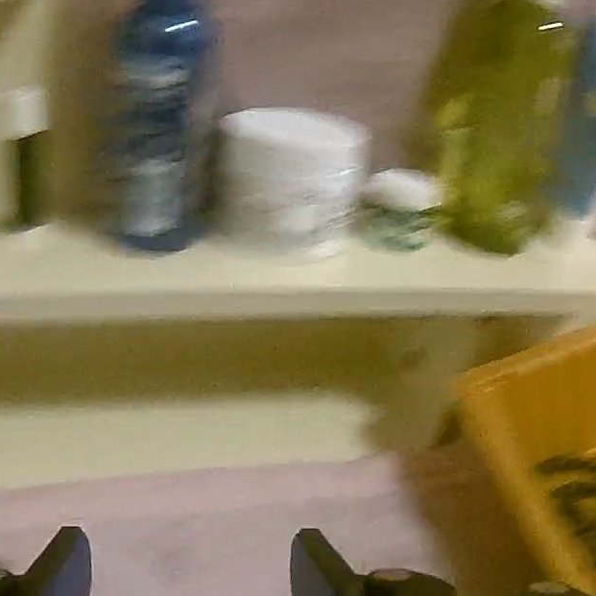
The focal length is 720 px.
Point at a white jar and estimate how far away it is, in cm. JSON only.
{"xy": [294, 166], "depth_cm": 29.8}
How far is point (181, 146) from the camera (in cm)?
29.0
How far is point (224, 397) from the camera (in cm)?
39.9
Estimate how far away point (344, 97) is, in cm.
33.5
